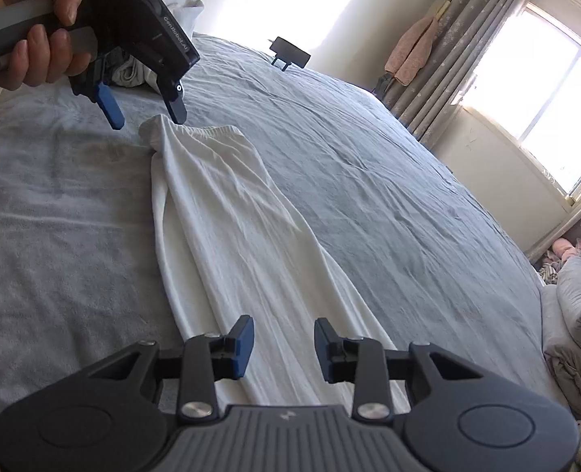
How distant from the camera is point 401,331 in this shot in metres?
0.300

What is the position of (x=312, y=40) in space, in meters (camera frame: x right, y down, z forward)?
(0.173, -1.472, 1.918)

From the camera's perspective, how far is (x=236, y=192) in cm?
29.3

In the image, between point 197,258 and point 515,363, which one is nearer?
point 197,258

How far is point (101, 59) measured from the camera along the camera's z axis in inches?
8.05

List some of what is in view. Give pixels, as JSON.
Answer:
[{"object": "grey bed", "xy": [384, 176]}]

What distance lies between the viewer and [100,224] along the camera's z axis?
203 mm

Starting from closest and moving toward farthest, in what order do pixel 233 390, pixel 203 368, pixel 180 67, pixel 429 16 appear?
pixel 203 368, pixel 233 390, pixel 180 67, pixel 429 16

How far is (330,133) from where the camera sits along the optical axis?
0.688 meters

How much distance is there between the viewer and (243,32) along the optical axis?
1.637 m

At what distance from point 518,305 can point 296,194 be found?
66.1cm

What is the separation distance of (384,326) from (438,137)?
2497 millimetres

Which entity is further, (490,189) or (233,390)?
(490,189)

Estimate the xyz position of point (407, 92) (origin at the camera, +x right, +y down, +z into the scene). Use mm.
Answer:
(1053, -1302, 2352)

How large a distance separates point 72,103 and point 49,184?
0.172 metres

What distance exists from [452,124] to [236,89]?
233.4 centimetres

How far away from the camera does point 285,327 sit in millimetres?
223

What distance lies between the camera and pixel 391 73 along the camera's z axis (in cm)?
223.2
